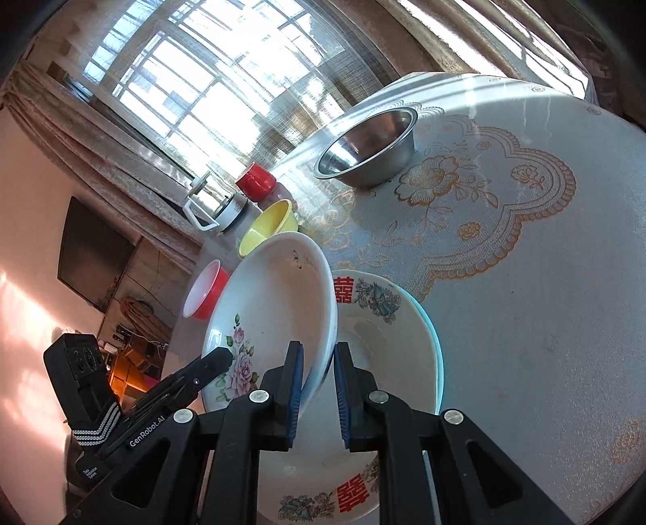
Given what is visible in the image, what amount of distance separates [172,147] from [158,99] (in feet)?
1.224

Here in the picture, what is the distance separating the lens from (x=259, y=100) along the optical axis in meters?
0.832

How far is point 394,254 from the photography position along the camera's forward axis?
0.755 feet

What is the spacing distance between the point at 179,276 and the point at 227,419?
1678mm

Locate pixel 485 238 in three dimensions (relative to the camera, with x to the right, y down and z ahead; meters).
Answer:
(0.139, -0.036, 0.170)

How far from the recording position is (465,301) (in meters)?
0.157

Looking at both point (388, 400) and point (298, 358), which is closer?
point (388, 400)

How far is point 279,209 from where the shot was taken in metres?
0.403

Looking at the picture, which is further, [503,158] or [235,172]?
[235,172]

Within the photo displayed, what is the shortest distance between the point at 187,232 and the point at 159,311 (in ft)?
3.272

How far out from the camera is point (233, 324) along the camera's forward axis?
0.209 meters

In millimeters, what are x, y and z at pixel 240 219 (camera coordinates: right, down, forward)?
(-217, -178, 666)

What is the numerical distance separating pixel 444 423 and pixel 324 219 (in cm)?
32.4

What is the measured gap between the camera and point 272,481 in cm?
15.8

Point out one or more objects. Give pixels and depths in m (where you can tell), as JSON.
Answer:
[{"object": "red bowl", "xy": [204, 292]}, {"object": "teal plate", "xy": [436, 342]}, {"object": "steel bowl", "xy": [368, 149], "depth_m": 0.350}, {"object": "yellow bowl", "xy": [267, 228], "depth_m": 0.413}]

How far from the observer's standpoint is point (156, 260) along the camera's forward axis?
54.26 inches

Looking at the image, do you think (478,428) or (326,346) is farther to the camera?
(326,346)

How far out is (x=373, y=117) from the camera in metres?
0.325
